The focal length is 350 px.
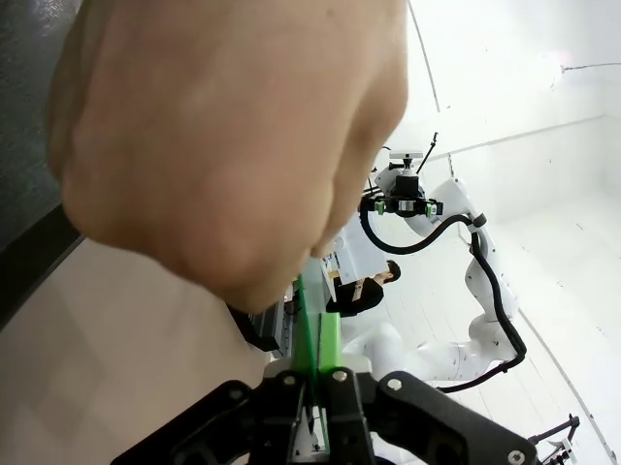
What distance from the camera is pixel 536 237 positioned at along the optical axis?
4.124 m

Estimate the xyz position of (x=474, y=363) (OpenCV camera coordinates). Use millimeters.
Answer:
(443, 340, 833)

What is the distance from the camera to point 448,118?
405.3cm

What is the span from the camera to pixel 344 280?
2653mm

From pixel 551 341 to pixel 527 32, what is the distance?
3.734 metres

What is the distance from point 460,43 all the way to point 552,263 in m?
2.927

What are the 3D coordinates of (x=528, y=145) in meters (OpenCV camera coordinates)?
(3.058, -1.288, 4.156)

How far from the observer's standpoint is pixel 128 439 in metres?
0.226

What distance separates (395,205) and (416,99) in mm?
3795

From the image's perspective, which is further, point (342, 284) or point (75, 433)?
point (342, 284)

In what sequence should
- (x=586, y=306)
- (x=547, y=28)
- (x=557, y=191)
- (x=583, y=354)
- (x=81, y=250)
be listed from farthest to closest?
(x=557, y=191)
(x=547, y=28)
(x=586, y=306)
(x=583, y=354)
(x=81, y=250)

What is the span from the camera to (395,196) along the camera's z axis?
736 millimetres

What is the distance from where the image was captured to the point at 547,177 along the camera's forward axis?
171.58 inches

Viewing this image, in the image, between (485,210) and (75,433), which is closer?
(75,433)

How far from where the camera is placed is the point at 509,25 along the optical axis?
10.976 ft

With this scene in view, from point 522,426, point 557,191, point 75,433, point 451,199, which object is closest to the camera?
point 75,433

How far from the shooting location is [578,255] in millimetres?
3522

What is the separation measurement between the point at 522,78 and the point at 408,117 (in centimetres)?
172.5

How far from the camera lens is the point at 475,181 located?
4.465m

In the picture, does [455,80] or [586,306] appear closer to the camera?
[586,306]

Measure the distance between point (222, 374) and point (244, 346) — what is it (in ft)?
0.338

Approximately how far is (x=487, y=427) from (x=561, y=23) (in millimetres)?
5418

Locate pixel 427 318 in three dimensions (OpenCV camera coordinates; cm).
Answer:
(132.8, 91.5, 376.4)
